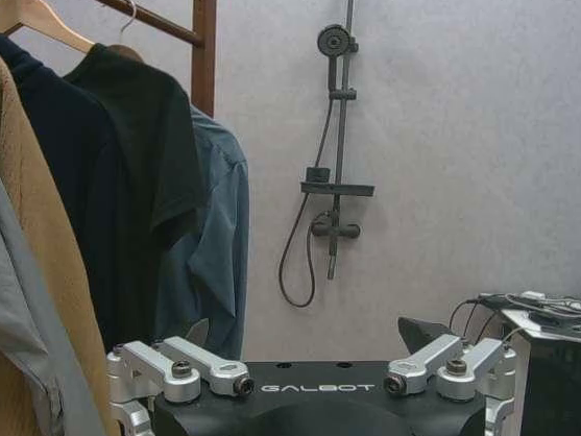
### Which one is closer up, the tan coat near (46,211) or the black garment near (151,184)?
tan coat

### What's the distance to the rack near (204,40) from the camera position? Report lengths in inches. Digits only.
35

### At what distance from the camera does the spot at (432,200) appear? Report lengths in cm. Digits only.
162

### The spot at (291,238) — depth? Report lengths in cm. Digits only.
171

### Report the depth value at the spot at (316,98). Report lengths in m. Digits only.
1.67

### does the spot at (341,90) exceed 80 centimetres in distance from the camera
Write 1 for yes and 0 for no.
1

